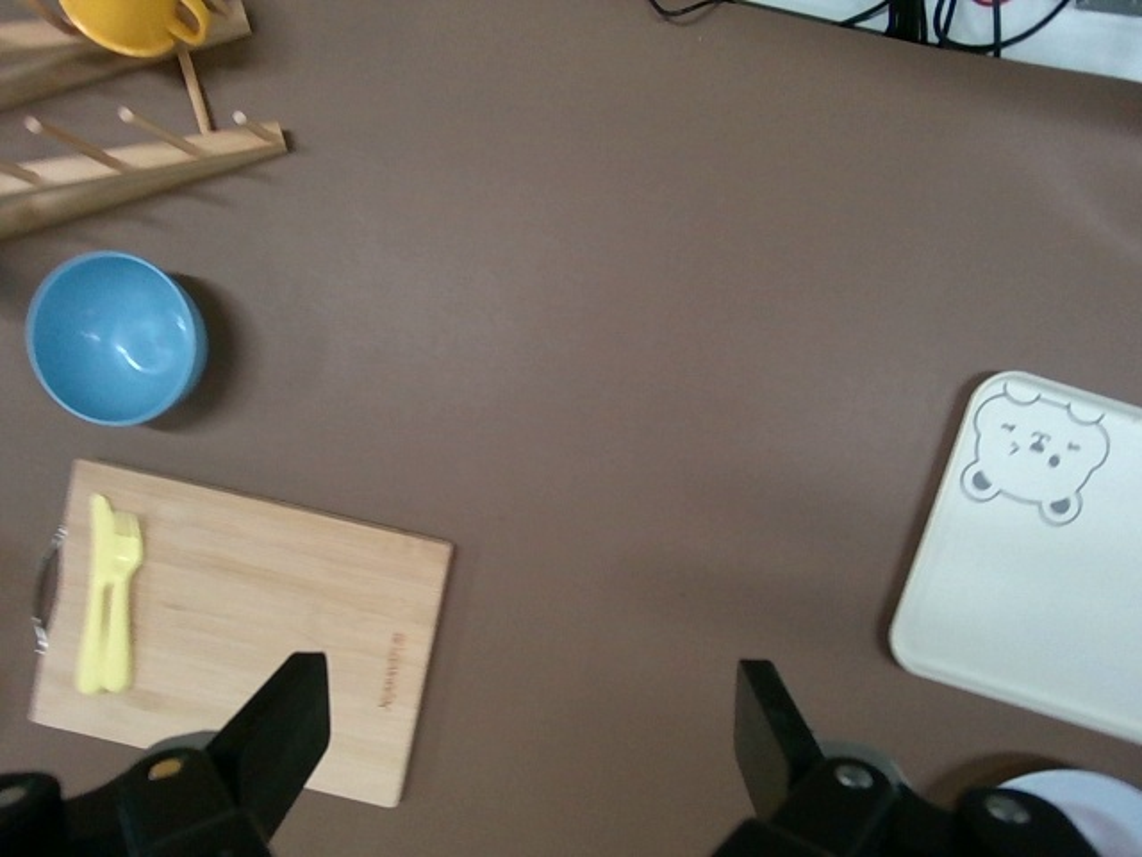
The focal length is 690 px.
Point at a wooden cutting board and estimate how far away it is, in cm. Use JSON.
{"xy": [247, 581], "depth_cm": 58.7}
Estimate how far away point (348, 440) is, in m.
0.59
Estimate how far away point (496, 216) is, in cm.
57.6
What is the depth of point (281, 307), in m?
0.58
